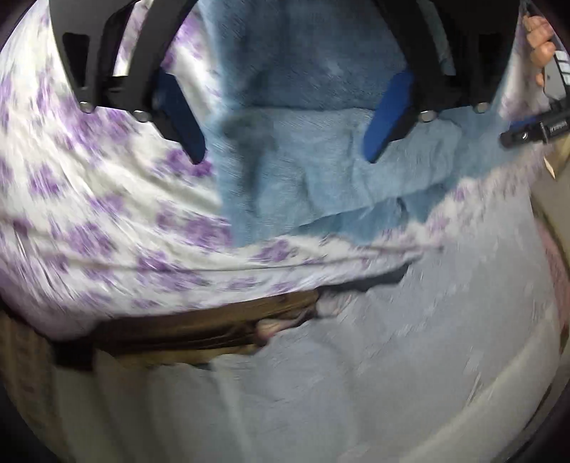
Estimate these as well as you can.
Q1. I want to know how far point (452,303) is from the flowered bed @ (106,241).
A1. 85.7 cm

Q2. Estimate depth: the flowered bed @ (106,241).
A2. 19.7 cm

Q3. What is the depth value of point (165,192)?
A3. 18.1 cm

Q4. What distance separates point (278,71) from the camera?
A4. 11.6 cm

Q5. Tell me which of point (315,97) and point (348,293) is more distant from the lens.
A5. point (348,293)

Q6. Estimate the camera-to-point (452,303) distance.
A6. 51.7 cm

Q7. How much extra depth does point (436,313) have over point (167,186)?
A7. 33.7 cm

